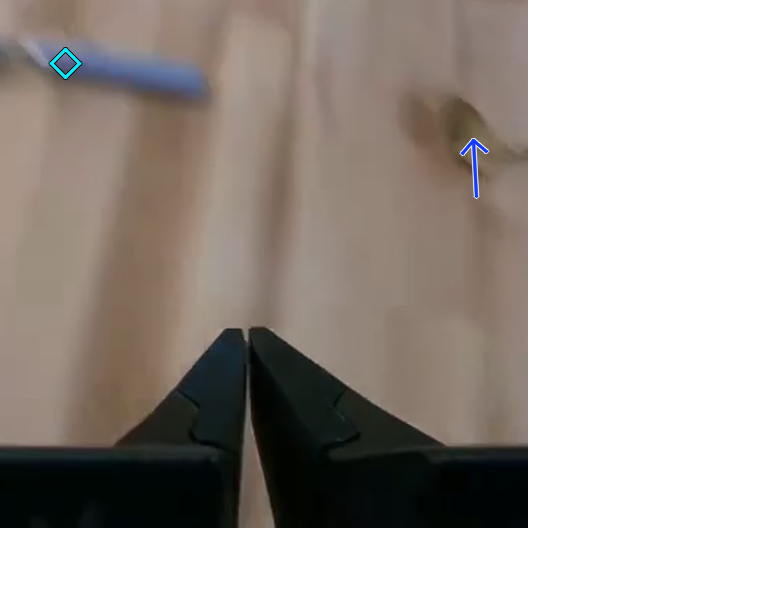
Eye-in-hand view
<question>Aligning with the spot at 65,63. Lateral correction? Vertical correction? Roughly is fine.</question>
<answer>Go 88 mm to the left and 72 mm up.</answer>
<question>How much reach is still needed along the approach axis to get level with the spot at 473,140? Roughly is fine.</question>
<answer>Something like 162 mm.</answer>
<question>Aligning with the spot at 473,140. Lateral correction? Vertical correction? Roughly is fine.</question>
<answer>130 mm to the right and 34 mm up, then it's aligned.</answer>
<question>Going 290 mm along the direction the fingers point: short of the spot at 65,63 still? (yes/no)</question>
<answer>No</answer>
